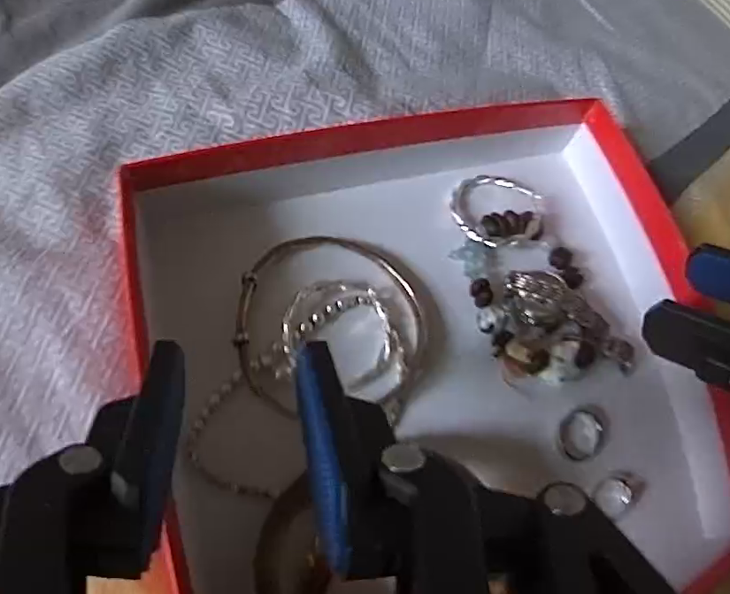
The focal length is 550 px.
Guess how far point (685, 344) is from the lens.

14.6 centimetres

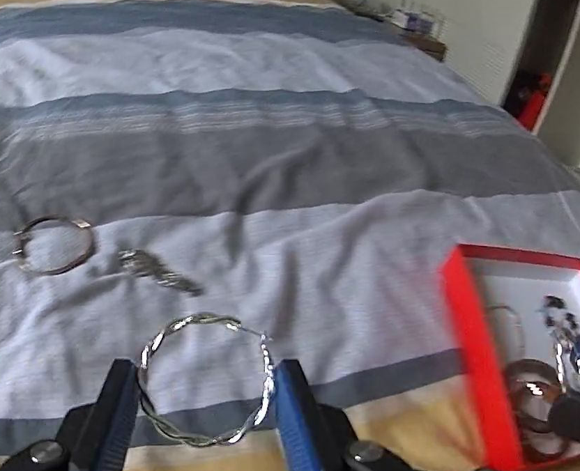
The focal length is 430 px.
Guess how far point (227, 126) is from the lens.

50.4 centimetres

